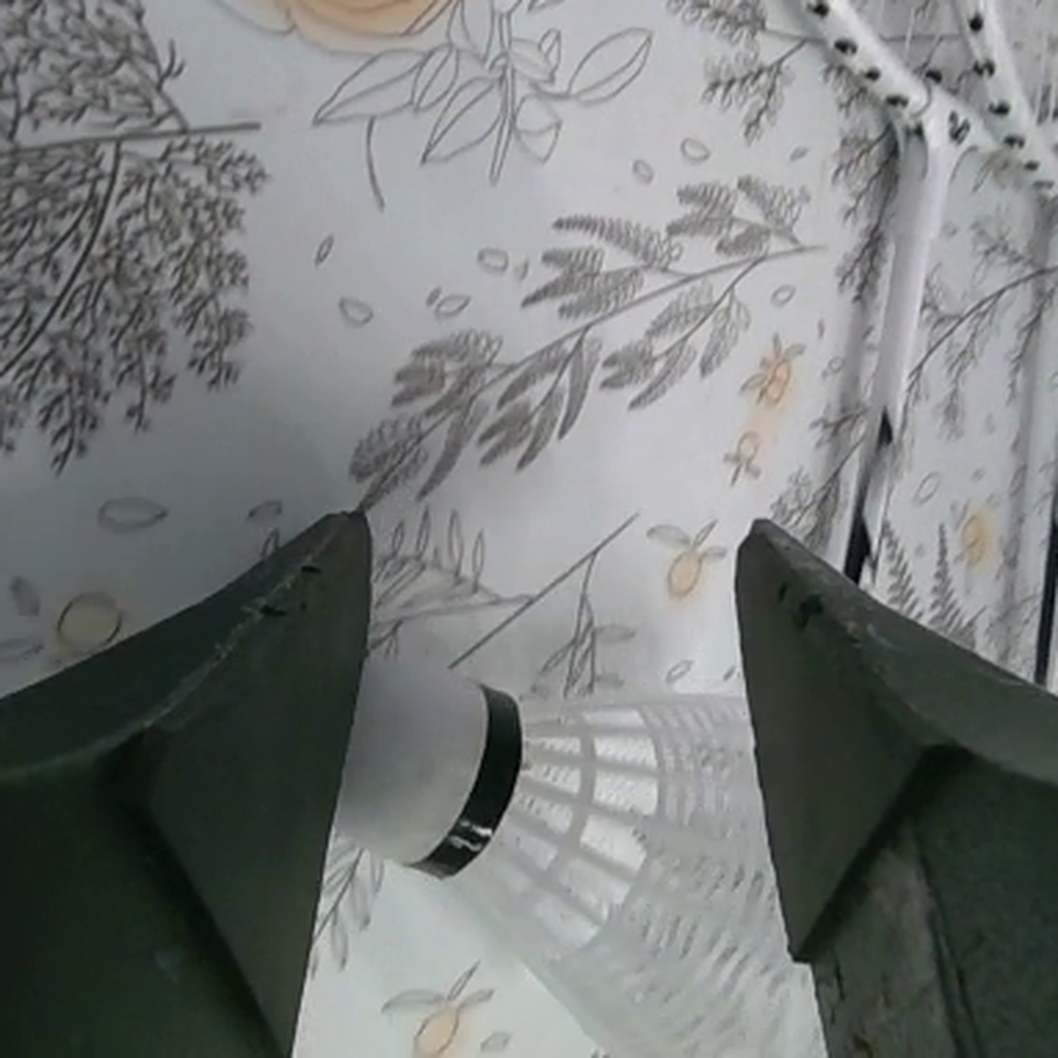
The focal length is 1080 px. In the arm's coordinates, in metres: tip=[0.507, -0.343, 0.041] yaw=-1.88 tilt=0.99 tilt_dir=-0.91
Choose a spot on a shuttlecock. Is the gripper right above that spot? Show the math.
Shuttlecock: at (598, 830)
Going straight down, the gripper lands at: (454, 518)
Error right in the picture ≈ 0.034 m
Error up in the picture ≈ -0.063 m
Picture right, in the arm's axes = (cos(yaw), sin(yaw)) = (cos(-1.88), sin(-1.88)) = (-0.304, -0.953)
Picture up, in the arm's axes = (-sin(yaw), cos(yaw)) = (0.953, -0.304)
Move = error right × picture right + error up × picture up = 0.034 × (-0.304, -0.953) + (-0.063) × (0.953, -0.304) = (-0.070, -0.013) m
Target = tip + move = (0.507, -0.343) + (-0.070, -0.013) = (0.437, -0.356) m
Length of the move = √((-0.070)² + (-0.013)²) = 0.071 m
Lined up (within 0.02 m)? 0.071 ≥ 0.02, so no
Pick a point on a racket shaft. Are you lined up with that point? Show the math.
Racket shaft: at (935, 161)
Going straight down, the gripper lands at: (454, 518)
Error right in the picture ≈ 0.107 m
Error up in the picture ≈ 0.063 m
Picture right, in the arm's axes = (cos(yaw), sin(yaw)) = (cos(-1.88), sin(-1.88)) = (-0.304, -0.953)
Picture up, in the arm's axes = (-sin(yaw), cos(yaw)) = (0.953, -0.304)
Move = error right × picture right + error up × picture up = 0.107 × (-0.304, -0.953) + 0.063 × (0.953, -0.304) = (0.028, -0.121) m
Target = tip + move = (0.507, -0.343) + (0.028, -0.121) = (0.535, -0.464) m
Length of the move = √(0.028² + (-0.121)²) = 0.124 m
Lined up (within 0.02 m)? 0.124 ≥ 0.02, so no
